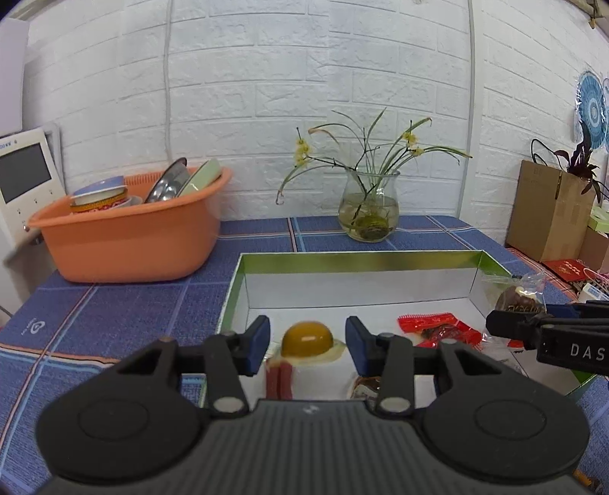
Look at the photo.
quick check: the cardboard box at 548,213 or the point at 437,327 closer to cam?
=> The point at 437,327 sits closer.
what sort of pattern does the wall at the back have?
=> white brick pattern
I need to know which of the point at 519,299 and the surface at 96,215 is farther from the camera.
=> The surface at 96,215 is farther.
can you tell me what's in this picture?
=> a black robot gripper points at an open box holding a fake-looking fried egg and some packets, on a cloth-covered table with a basin and a vase of plants behind it.
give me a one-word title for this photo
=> gripper
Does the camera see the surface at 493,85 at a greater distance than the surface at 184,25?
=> Yes
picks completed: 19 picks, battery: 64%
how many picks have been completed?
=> 19 picks
